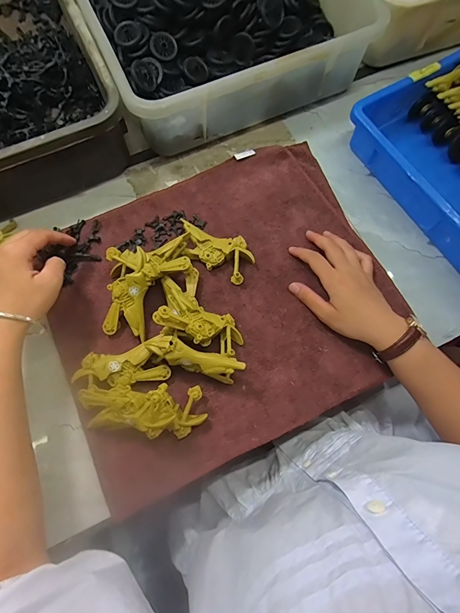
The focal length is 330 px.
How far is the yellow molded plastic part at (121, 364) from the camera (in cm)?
36.4
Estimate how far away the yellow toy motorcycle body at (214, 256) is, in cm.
41.5
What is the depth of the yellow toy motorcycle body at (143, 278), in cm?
38.5
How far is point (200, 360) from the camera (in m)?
0.35
